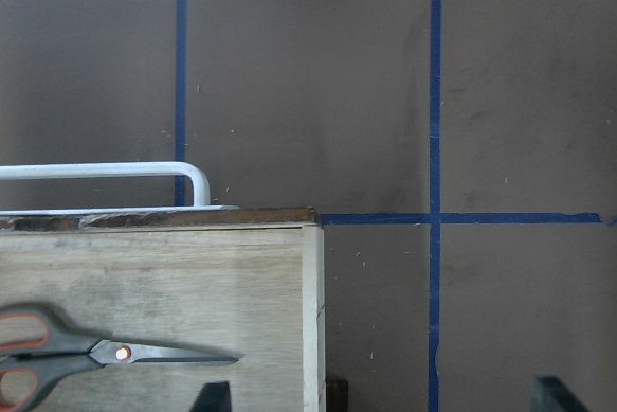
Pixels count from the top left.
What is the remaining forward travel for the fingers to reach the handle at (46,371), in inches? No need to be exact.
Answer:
7in.
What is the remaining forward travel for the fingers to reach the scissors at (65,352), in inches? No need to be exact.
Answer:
7in.
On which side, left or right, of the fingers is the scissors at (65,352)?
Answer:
Left.
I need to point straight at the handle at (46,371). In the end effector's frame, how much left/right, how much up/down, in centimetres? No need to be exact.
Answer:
Left: 22cm and down: 7cm.
